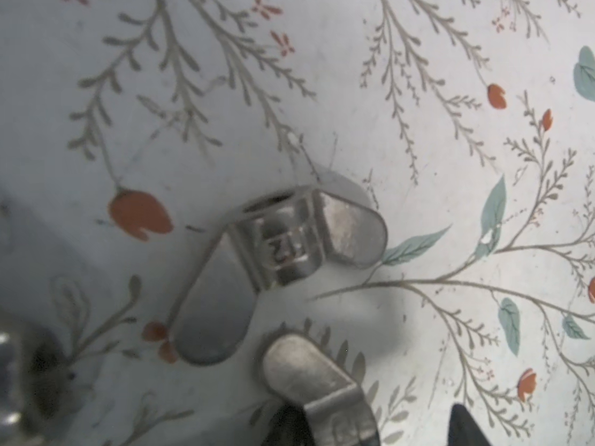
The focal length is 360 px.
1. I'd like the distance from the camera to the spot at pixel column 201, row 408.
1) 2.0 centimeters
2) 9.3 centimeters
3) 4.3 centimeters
2
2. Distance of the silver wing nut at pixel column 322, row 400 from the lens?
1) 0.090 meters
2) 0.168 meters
1
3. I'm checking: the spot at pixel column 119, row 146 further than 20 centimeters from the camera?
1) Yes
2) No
2
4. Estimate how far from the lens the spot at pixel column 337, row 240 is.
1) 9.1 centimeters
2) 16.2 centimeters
1
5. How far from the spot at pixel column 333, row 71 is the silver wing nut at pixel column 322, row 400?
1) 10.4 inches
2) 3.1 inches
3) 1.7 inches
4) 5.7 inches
2
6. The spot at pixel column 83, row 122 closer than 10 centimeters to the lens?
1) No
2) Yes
2
